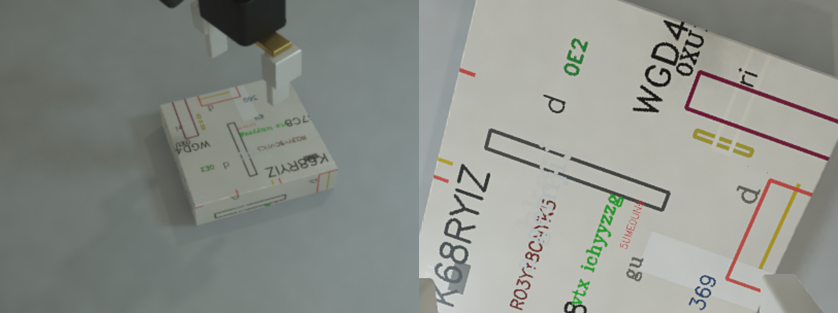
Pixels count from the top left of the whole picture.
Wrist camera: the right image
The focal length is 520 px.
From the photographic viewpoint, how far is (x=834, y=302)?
24.4cm

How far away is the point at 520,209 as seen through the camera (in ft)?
0.693

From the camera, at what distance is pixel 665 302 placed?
0.704ft

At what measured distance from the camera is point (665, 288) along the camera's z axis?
21.4 centimetres

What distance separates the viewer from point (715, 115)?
0.652 ft

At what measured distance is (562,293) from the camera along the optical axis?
0.217 m

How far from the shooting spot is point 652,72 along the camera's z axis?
197 mm

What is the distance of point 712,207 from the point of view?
206 mm

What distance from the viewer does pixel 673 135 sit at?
0.201 meters
